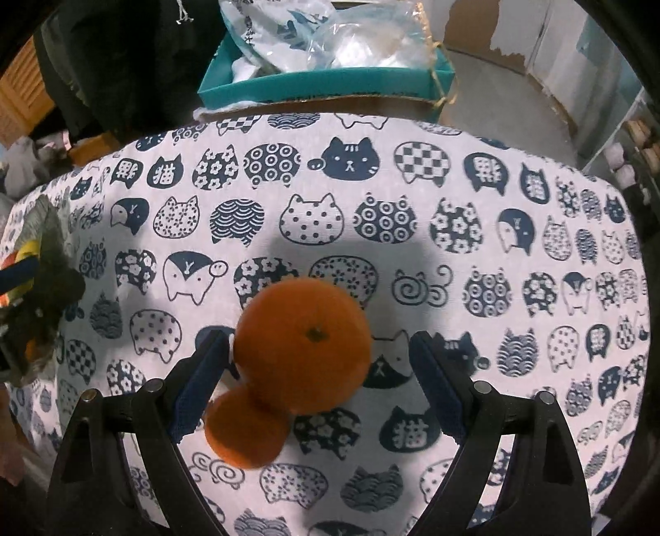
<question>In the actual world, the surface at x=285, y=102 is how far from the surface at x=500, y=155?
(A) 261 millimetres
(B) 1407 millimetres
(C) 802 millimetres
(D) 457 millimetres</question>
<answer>(A) 261 millimetres</answer>
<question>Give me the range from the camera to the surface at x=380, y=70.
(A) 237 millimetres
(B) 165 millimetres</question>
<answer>(A) 237 millimetres</answer>
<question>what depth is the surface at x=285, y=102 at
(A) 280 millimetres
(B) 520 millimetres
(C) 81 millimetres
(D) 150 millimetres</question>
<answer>(A) 280 millimetres</answer>
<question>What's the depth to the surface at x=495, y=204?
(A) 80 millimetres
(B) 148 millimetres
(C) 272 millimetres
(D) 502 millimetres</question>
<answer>(B) 148 millimetres</answer>
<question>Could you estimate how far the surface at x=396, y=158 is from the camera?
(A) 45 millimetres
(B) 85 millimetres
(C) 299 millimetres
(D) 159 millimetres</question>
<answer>(D) 159 millimetres</answer>
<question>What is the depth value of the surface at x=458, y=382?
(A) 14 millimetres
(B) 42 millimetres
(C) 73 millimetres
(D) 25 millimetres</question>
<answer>(C) 73 millimetres</answer>
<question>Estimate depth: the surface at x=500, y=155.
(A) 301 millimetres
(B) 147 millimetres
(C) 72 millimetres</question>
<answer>(B) 147 millimetres</answer>
